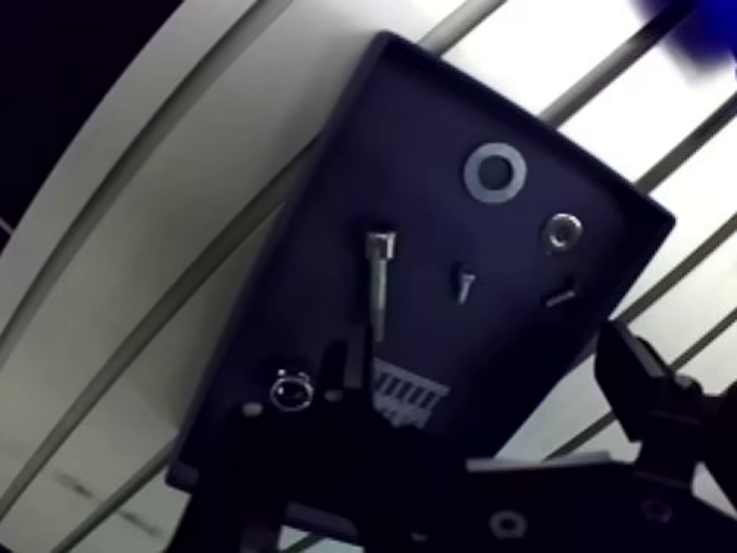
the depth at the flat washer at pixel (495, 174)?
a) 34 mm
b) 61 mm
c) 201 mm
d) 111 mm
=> c
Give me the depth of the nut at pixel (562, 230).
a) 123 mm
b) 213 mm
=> b
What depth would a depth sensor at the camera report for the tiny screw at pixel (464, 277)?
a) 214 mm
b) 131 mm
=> a
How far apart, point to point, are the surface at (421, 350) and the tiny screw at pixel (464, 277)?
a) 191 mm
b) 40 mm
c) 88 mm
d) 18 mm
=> b
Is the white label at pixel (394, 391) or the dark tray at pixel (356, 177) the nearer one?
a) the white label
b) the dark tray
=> b
